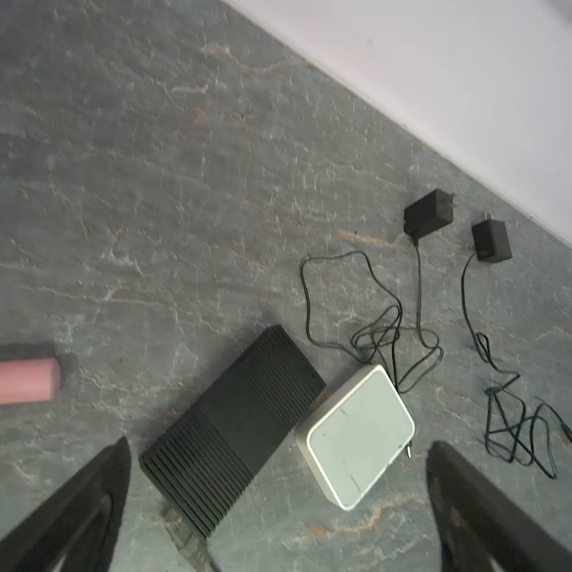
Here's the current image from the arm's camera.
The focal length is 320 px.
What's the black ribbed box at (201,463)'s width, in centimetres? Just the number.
6.9

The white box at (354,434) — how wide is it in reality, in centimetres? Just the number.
7.6

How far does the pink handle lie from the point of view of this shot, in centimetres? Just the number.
19.8

